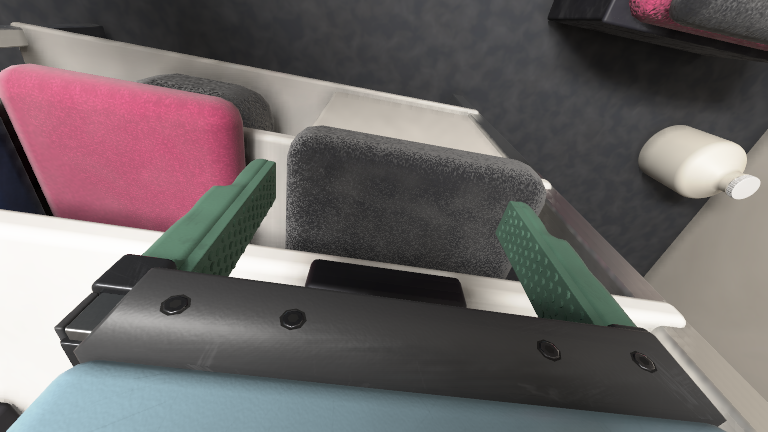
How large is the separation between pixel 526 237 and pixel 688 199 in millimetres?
1492

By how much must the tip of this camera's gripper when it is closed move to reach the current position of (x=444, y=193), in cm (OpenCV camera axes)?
(6.1, -1.6, 18.4)

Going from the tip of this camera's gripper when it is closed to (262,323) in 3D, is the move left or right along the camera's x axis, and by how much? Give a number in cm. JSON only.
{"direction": "left", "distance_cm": 2.6}

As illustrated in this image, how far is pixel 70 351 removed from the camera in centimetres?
6.1

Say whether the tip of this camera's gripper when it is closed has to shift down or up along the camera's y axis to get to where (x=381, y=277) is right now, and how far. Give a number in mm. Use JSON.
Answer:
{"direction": "down", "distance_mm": 46}

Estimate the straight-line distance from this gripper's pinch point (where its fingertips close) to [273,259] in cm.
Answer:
10.7

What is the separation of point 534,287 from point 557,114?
3.513ft

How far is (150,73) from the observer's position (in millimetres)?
725

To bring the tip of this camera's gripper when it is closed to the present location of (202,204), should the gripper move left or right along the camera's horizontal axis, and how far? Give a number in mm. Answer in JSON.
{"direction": "left", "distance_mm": 64}

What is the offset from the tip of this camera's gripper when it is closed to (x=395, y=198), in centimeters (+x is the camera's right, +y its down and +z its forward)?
(0.8, -1.1, 18.8)

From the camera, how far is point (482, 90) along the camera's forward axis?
96.4 centimetres

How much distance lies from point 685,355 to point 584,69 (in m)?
0.969

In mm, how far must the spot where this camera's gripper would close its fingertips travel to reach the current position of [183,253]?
92

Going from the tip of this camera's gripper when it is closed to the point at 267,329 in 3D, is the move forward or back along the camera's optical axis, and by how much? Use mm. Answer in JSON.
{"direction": "back", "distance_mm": 97}

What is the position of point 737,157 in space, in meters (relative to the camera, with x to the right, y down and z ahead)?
(0.972, -0.161, 0.863)

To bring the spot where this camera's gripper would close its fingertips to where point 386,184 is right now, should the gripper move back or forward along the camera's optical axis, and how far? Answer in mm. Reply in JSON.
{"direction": "forward", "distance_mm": 179}

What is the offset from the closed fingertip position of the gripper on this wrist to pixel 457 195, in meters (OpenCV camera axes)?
(0.075, -0.014, 0.186)

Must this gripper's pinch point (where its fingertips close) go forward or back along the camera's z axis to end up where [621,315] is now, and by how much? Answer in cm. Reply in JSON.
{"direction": "back", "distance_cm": 5.8}

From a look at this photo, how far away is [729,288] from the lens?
3.487 ft

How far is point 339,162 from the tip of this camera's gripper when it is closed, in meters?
0.183
